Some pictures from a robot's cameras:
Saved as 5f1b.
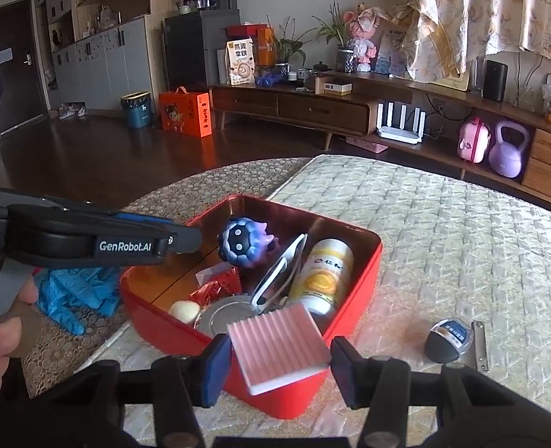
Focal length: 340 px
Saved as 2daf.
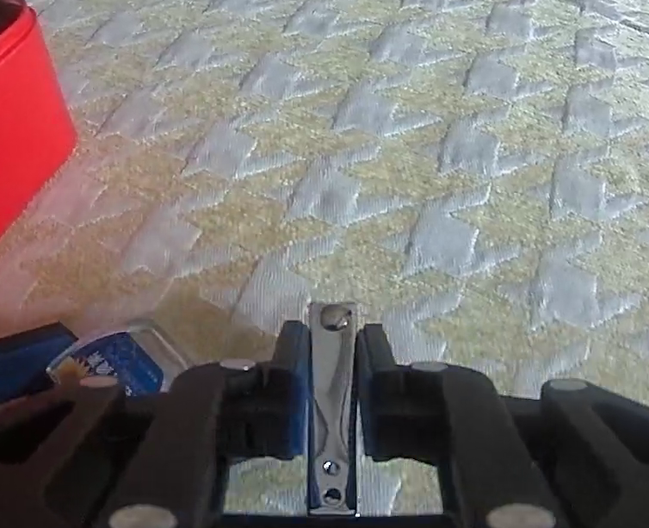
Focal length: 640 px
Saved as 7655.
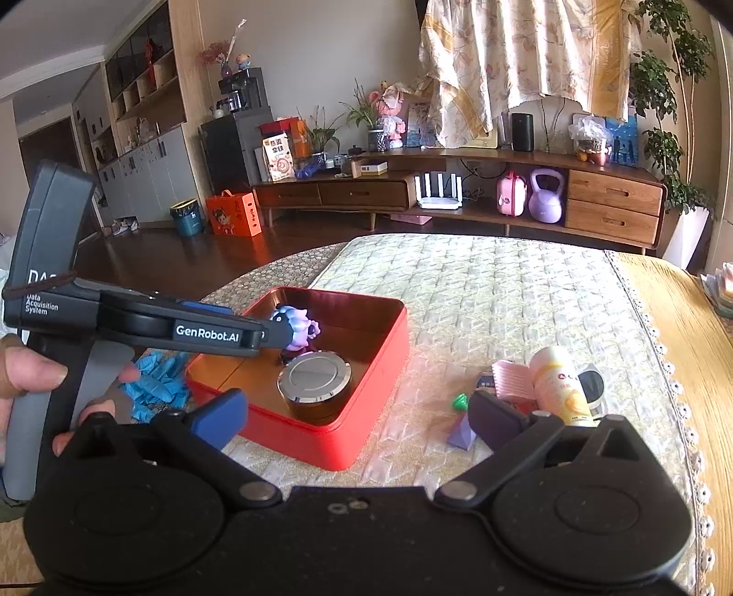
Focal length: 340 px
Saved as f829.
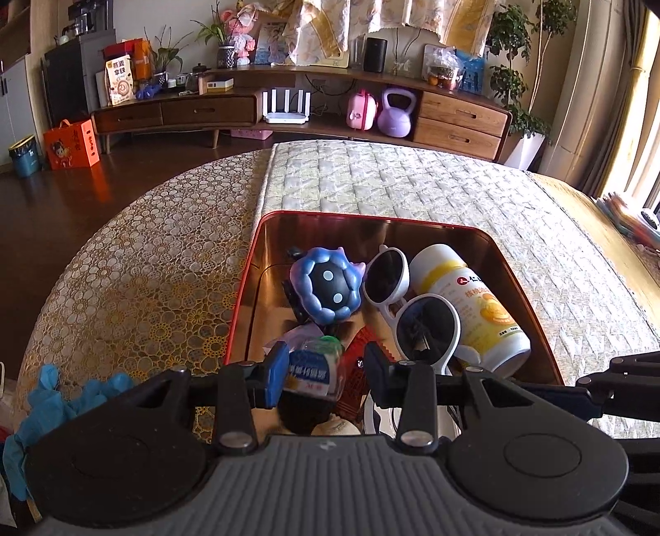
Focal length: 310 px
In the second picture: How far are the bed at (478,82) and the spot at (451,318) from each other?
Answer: The estimated distance from the spot at (451,318) to the bed at (478,82) is 0.11m.
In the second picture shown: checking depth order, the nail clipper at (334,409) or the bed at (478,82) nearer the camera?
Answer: Of the nail clipper at (334,409) and the bed at (478,82), the shallower in depth is the nail clipper.
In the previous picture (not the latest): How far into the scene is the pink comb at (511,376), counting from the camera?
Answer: Measured from the camera, the pink comb at (511,376) is 0.31m away.
